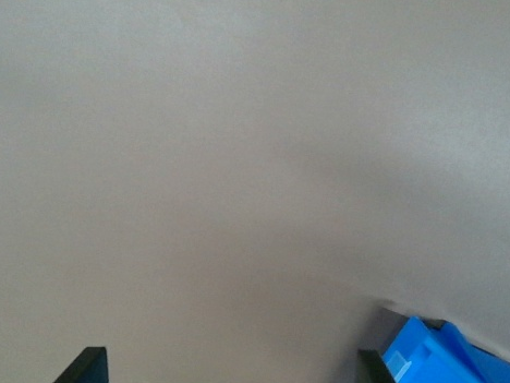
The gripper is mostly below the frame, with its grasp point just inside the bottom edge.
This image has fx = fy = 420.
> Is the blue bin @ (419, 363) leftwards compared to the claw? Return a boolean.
false
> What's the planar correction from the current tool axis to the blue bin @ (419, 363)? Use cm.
right: 21.5 cm / down: 15.5 cm
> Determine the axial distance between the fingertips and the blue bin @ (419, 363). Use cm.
roughly 35.4 cm
